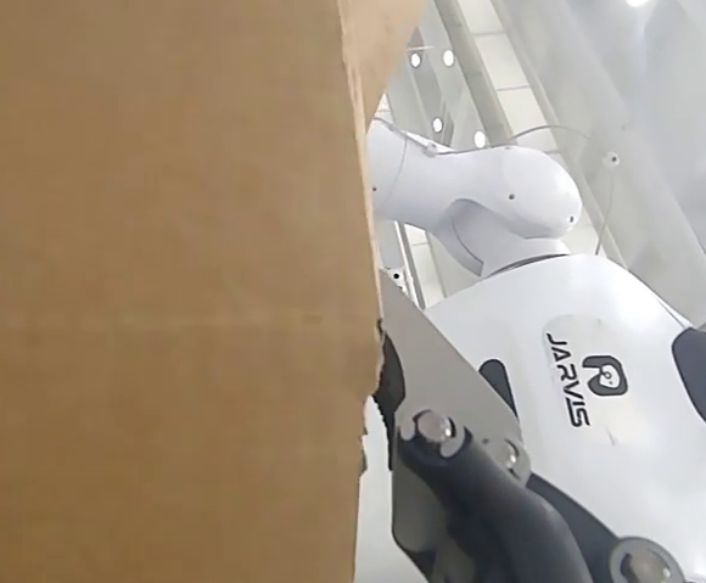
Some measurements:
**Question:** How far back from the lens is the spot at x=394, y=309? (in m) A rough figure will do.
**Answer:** 0.12 metres

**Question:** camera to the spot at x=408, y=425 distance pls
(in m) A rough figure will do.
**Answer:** 0.09 metres

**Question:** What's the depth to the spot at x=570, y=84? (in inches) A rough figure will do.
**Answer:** 216 inches

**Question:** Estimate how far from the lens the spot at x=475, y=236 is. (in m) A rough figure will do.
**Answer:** 0.62 metres

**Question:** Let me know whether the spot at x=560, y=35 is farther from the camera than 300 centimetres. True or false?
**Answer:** true

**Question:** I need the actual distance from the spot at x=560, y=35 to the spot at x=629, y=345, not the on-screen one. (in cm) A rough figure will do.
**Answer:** 587 centimetres

